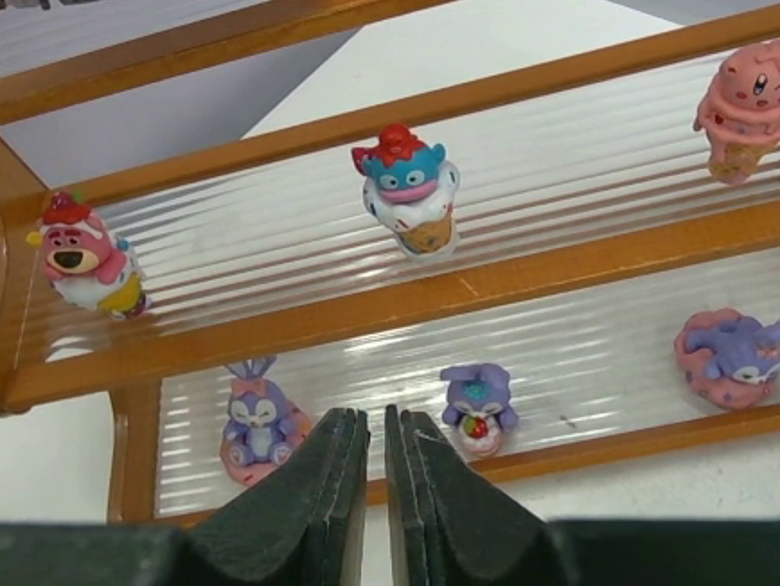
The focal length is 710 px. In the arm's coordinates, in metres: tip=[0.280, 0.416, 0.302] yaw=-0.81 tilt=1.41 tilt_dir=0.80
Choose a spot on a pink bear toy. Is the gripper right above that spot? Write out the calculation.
Pink bear toy: pixel (748, 108)
Going straight down, the gripper lands at: (454, 539)
Error right in the picture ≈ 0.133 m
Error up in the picture ≈ 0.153 m
Picture right, in the arm's axes = (cos(yaw), sin(yaw)) = (cos(-0.81), sin(-0.81)) = (0.689, -0.724)
Picture up, in the arm's axes = (-sin(yaw), cos(yaw)) = (0.724, 0.689)
Move = error right × picture right + error up × picture up = 0.133 × (0.689, -0.724) + 0.153 × (0.724, 0.689) = (0.202, 0.009) m
Target = tip + move = (0.280, 0.416) + (0.202, 0.009) = (0.482, 0.425) m
Distance to move = √(0.202² + 0.009²) = 0.202 m
Lined up (within 0.02 m)? 0.202 ≥ 0.02, so no
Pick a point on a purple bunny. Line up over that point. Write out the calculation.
Purple bunny: pixel (261, 423)
Going straight down, the gripper lands at: (454, 539)
Error right in the picture ≈ -0.131 m
Error up in the picture ≈ 0.101 m
Picture right, in the arm's axes = (cos(yaw), sin(yaw)) = (cos(-0.81), sin(-0.81)) = (0.689, -0.724)
Picture up, in the arm's axes = (-sin(yaw), cos(yaw)) = (0.724, 0.689)
Move = error right × picture right + error up × picture up = -0.131 × (0.689, -0.724) + 0.101 × (0.724, 0.689) = (-0.017, 0.164) m
Target = tip + move = (0.280, 0.416) + (-0.017, 0.164) = (0.263, 0.580) m
Distance to move = √((-0.017)² + 0.164²) = 0.165 m
Lined up already (within 0.02 m)? 0.165 ≥ 0.02, so no
